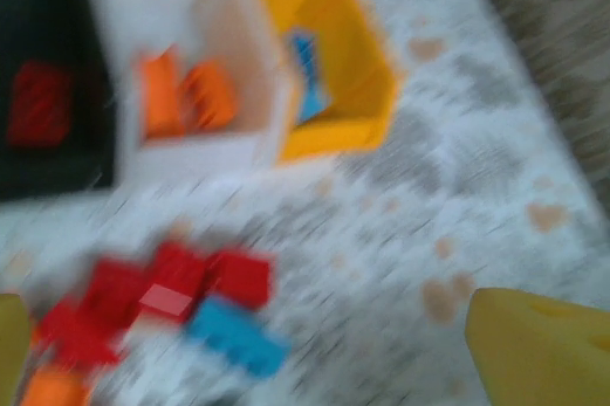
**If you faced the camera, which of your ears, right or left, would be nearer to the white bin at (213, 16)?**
right

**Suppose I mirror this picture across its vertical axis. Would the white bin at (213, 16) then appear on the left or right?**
right

